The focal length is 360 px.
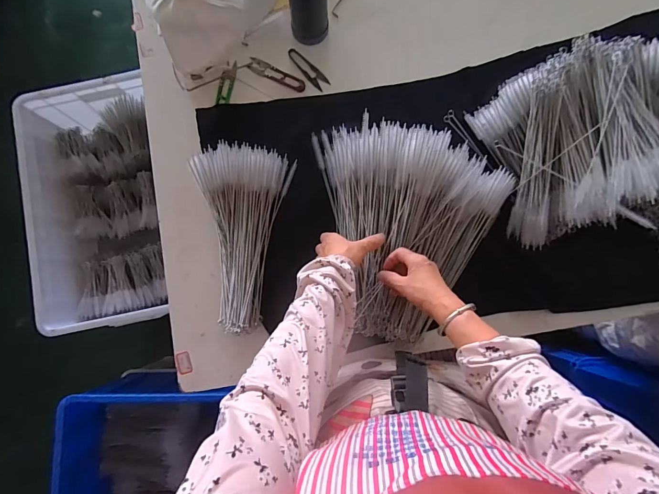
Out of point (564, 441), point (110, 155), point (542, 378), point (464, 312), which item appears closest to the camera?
point (564, 441)

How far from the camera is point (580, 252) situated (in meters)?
0.638

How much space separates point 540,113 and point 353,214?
32.3 cm

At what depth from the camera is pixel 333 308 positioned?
0.438m

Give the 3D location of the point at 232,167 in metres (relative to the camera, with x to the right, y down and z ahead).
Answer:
(-0.166, -0.135, 0.608)

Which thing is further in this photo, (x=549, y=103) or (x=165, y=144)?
(x=165, y=144)

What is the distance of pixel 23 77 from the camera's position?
1411 mm

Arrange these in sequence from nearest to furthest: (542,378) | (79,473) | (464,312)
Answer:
(542,378) → (464,312) → (79,473)

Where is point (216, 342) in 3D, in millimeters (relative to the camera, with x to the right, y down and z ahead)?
(-200, 169, 632)

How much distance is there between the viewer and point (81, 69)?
140.6 centimetres

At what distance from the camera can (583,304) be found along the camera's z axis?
644 mm

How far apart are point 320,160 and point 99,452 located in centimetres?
93.1

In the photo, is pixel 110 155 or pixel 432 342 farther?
pixel 110 155

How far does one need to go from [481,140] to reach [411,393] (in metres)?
0.440

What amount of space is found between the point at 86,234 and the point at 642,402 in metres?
1.407

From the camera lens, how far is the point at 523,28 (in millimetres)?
672

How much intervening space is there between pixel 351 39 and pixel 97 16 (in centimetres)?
128.2

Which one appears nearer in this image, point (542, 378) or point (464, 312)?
point (542, 378)

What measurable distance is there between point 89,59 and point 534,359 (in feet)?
5.799

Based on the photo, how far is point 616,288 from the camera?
644mm

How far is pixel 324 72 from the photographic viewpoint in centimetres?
67.2

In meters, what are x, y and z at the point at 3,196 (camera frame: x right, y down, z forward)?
(-1.422, -0.223, 1.531)

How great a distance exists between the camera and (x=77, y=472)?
0.841 meters
